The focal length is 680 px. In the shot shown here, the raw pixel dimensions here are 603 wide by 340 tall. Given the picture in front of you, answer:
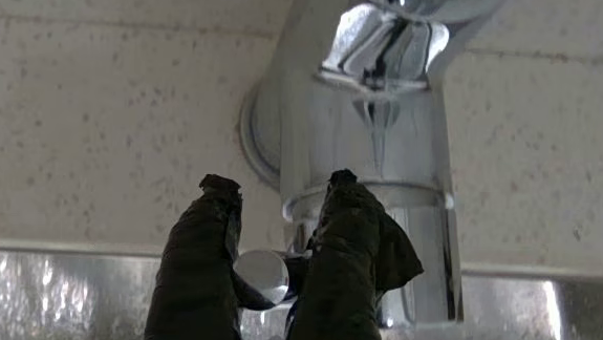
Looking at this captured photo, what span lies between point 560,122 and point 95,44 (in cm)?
17.5

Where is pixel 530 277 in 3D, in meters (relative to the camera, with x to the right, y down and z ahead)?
(0.080, 0.039, 0.258)

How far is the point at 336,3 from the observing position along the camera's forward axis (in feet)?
0.53

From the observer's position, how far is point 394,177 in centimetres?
17.1

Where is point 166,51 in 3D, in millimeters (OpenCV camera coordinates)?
(-49, -42, 247)

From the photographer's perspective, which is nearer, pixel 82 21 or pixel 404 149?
pixel 404 149

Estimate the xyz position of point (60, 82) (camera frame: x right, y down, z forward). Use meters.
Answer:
(-0.086, -0.032, 0.238)

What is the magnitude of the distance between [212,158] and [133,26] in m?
0.06

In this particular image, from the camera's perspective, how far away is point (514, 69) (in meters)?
0.28

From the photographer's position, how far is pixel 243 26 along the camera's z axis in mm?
252

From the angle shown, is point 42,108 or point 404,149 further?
point 42,108

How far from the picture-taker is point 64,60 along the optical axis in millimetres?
241

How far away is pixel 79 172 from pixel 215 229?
0.427ft

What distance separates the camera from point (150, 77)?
244 millimetres

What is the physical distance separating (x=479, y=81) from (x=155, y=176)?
128 millimetres

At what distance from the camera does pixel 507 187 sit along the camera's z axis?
0.26 meters

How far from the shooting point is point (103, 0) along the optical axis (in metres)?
0.24

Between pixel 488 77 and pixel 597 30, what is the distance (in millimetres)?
39

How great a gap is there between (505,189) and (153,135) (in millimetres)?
129

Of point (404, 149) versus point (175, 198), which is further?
point (175, 198)

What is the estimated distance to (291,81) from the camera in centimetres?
18.9
